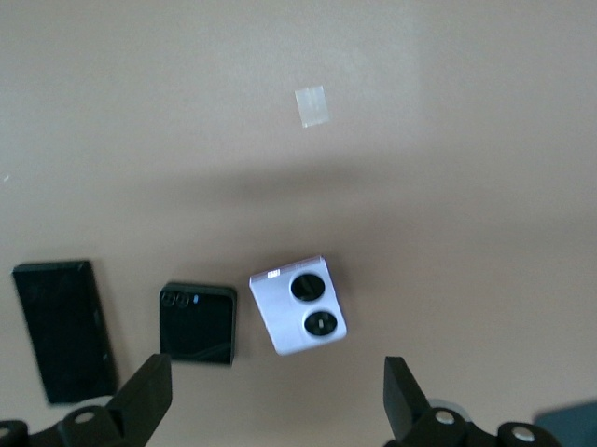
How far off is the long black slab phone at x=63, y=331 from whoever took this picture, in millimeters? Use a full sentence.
In this image, the depth of the long black slab phone at x=63, y=331 is roughly 354 millimeters.
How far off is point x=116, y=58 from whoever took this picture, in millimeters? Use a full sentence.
In this image, the depth of point x=116, y=58 is roughly 294 millimeters.
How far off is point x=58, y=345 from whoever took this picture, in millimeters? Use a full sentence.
In this image, the depth of point x=58, y=345 is roughly 358 millimeters.
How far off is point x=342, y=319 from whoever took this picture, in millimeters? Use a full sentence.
In this image, the depth of point x=342, y=319 is roughly 347 millimeters.
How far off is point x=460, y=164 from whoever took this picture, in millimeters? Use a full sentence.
In this image, the depth of point x=460, y=164 is roughly 322 millimeters.
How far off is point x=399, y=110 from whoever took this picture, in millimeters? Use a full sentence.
In this image, the depth of point x=399, y=110 is roughly 308 millimeters.
